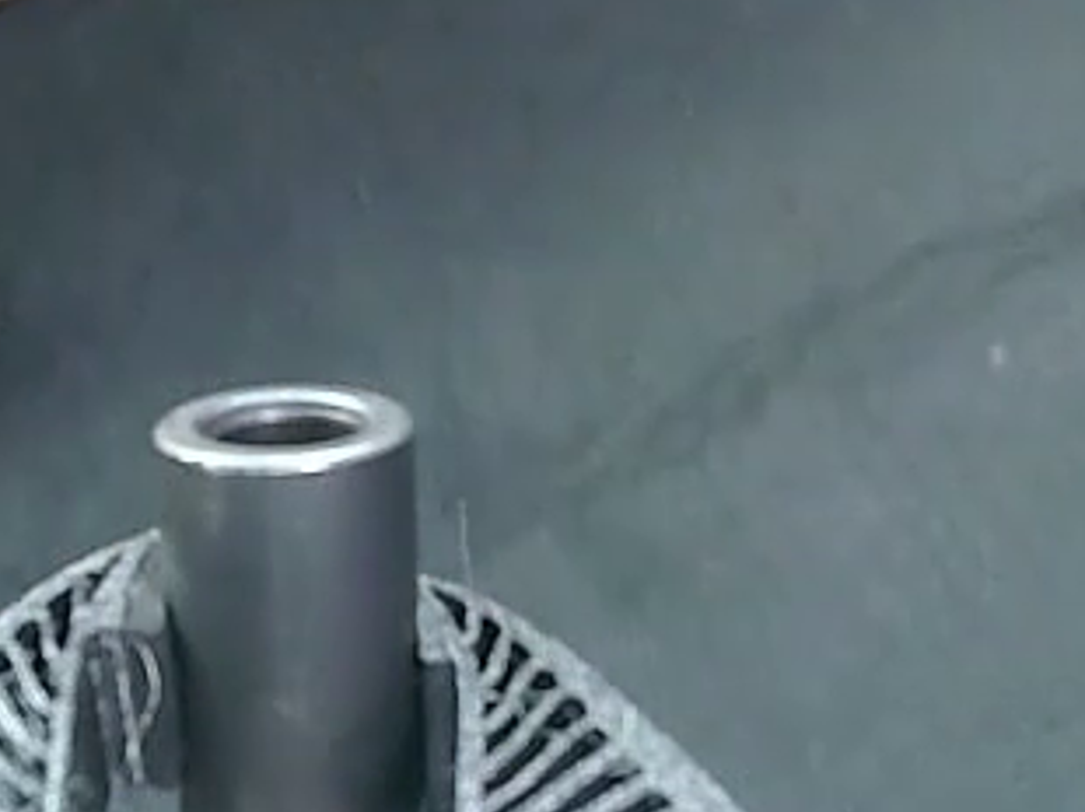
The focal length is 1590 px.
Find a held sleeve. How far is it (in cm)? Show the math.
Location: (288, 698)
Opposite edges: (178, 660), (419, 640)
Apparent size = √((419 − 178)² + (660 − 640)²) = 242 px
Physical size ≈ 1.9 cm
Depth = focal length × physical size / apparent size = 1590 × 1.9 / 242 = 12.5 cm
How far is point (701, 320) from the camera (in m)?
0.257
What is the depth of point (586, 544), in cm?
23.6
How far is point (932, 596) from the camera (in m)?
0.215
